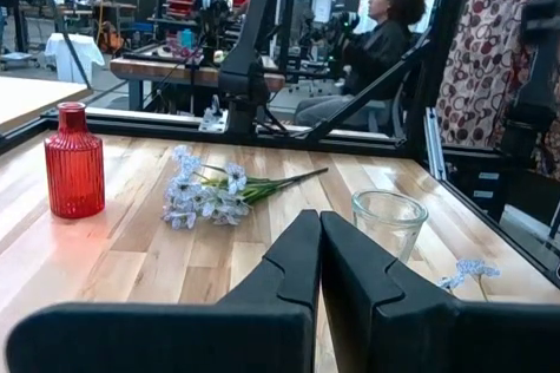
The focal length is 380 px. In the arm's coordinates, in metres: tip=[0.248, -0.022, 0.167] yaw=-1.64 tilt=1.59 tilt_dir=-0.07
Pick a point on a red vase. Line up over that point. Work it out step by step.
Red vase: pixel (74, 144)
Where the gripper would land: below the picture
Gap right in the picture ≈ -0.242 m
Gap up in the picture ≈ 0.309 m
Picture right, in the arm's axes = (cos(yaw), sin(yaw)) = (cos(-1.64), sin(-1.64)) = (-0.069, -0.998)
Picture up, in the arm's axes = (-sin(yaw), cos(yaw)) = (0.998, -0.069)
Move = gap right × picture right + gap up × picture up = -0.242 × (-0.069, -0.998) + 0.309 × (0.998, -0.069) = (0.325, 0.220) m
Goal = tip + move = (0.248, -0.022) + (0.325, 0.220) = (0.573, 0.198) m
Length of the move = √(0.325² + 0.220²) = 0.392 m
Already lined up (within 0.02 m)? 0.392 ≥ 0.02, so no
